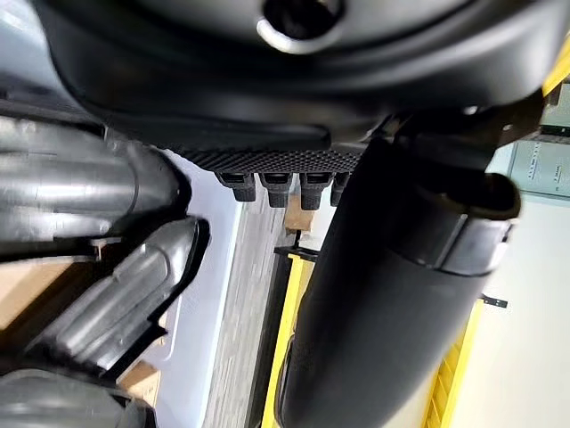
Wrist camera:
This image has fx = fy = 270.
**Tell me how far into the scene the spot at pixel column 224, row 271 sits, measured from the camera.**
Estimated at 47.0 cm.

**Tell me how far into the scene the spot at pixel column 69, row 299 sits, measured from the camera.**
Estimated at 28.2 cm.

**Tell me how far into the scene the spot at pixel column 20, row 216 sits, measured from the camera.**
Estimated at 24.4 cm.

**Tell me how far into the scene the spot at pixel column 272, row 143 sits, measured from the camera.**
Estimated at 6.2 cm.

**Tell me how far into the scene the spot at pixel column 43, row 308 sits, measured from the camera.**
Estimated at 27.4 cm.

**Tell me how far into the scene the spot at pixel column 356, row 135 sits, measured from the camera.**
Estimated at 5.9 cm.

